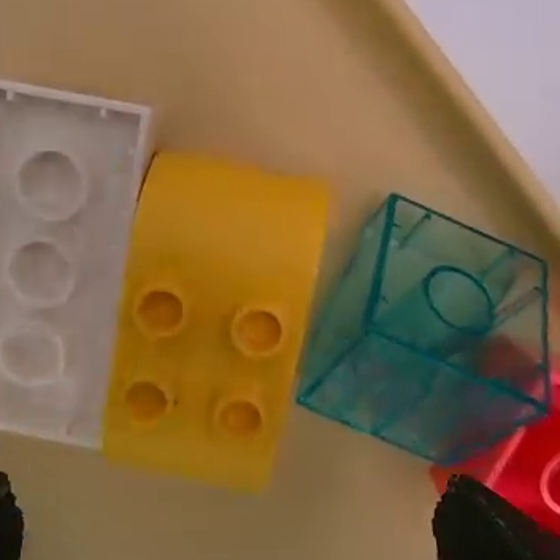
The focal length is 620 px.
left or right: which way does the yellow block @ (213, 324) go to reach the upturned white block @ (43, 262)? left
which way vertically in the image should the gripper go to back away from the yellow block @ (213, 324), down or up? down
